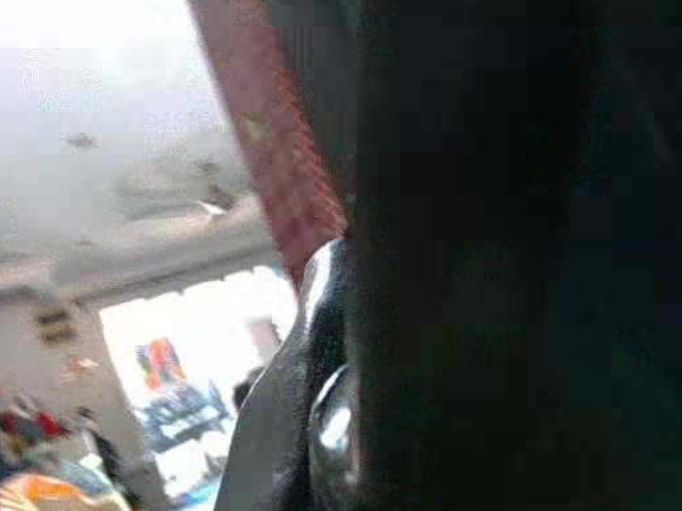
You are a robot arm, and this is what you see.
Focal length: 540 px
What's the distance to point 425,274 from the camera position?
A: 0.028 m
B: 0.051 m
Answer: B: 0.051 m
what depth is point 251,442 at
A: 0.034 m
B: 0.062 m
C: 0.111 m
Answer: B: 0.062 m
Estimate depth: point 462,246.
A: 0.006 m
B: 0.012 m
C: 0.025 m
D: 0.050 m
Answer: D: 0.050 m
Compute the norm of the vector from point 425,274 to point 463,250.
Answer: 0.004 m.
What's the 3D distance point 462,246 to point 251,442?
A: 0.033 m
B: 0.057 m
Answer: A: 0.033 m
